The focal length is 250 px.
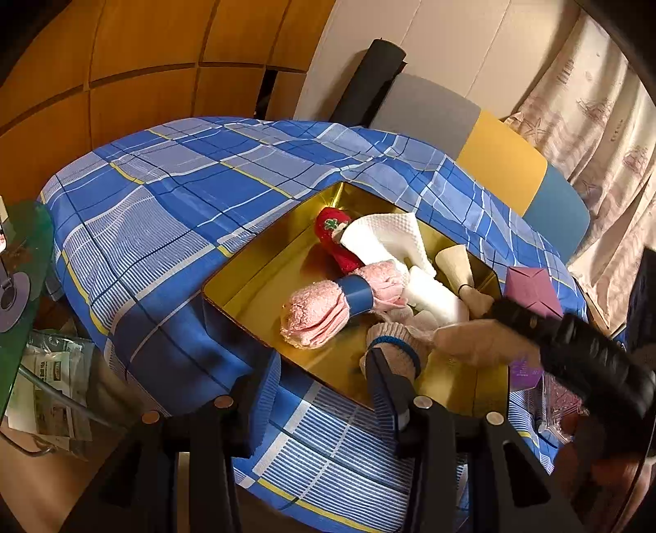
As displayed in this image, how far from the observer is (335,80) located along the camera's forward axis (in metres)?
1.03

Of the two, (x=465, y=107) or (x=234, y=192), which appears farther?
(x=465, y=107)

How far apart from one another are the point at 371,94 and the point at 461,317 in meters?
1.08

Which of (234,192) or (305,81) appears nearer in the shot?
(234,192)

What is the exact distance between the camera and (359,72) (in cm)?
84.1

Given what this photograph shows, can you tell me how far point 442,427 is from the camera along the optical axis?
6.2 cm

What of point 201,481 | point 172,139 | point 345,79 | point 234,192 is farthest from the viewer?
point 345,79

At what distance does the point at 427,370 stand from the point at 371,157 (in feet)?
1.88

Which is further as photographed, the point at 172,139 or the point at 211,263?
the point at 172,139

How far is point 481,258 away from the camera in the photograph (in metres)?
0.45

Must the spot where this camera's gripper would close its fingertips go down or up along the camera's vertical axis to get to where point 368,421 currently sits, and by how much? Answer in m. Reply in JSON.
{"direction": "down", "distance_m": 0.064}

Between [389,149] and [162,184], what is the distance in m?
0.66

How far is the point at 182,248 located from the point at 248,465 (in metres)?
0.22

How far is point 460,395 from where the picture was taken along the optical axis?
0.22m

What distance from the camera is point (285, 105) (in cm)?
107.3

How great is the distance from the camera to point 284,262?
274 mm

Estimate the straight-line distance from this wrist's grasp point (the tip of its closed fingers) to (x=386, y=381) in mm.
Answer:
48

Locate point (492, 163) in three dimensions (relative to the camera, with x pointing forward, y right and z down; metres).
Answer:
(0.764, 0.694, -0.501)

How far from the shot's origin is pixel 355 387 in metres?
0.20

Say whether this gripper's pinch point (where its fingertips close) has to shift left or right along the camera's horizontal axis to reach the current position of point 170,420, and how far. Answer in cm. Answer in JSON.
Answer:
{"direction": "left", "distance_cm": 5.2}

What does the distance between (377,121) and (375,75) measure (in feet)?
0.84

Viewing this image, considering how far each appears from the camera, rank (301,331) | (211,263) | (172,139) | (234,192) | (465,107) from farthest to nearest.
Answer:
(465,107)
(172,139)
(234,192)
(211,263)
(301,331)

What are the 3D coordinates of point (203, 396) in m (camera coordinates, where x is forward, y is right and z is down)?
(0.164, -0.090, 0.084)

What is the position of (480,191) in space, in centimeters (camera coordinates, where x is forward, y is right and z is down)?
(66.4, 51.6, -30.9)

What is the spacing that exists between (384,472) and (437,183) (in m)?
0.66

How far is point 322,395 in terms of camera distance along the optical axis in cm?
16.0

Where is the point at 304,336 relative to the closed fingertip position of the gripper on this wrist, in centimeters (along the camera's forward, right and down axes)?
(5.4, -1.3, 0.3)
